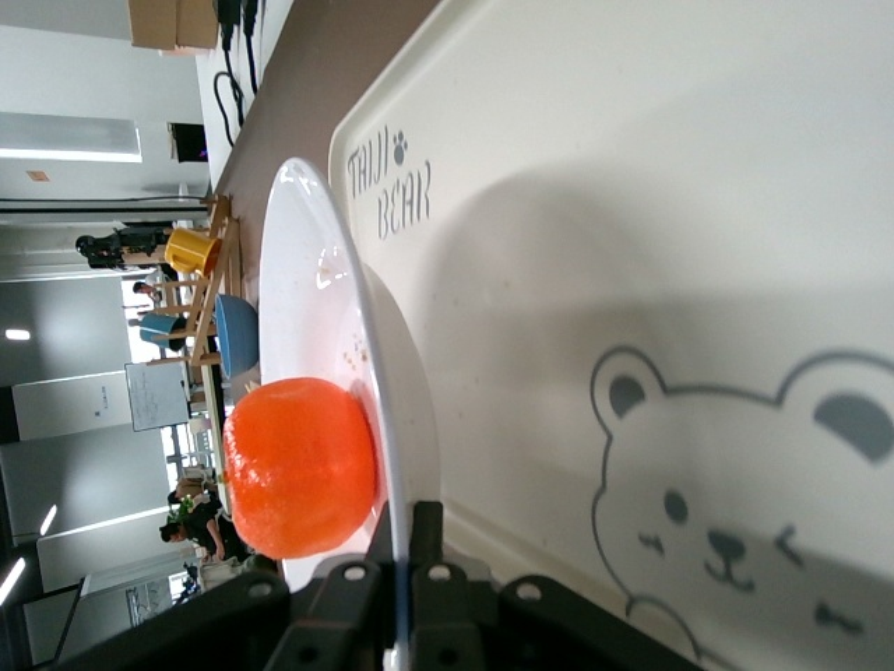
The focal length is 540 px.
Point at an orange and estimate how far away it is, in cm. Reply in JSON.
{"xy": [299, 453], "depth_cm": 19.1}
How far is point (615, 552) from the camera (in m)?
0.197
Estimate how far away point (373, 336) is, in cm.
13.5
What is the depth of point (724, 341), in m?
0.149
